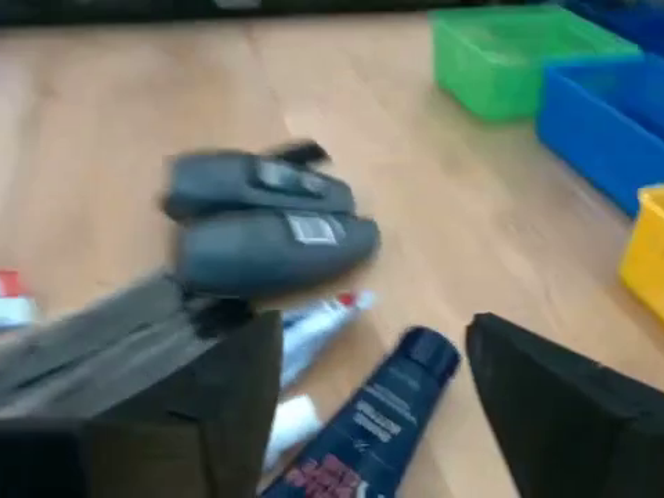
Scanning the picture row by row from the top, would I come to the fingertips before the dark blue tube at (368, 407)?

yes

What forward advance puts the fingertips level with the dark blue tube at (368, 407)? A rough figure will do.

0.05 m

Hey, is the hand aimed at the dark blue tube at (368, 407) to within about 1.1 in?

no

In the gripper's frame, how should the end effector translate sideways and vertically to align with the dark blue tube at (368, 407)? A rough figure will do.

right: 0.01 m / down: 0.07 m

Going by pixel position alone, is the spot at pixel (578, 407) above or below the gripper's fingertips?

below

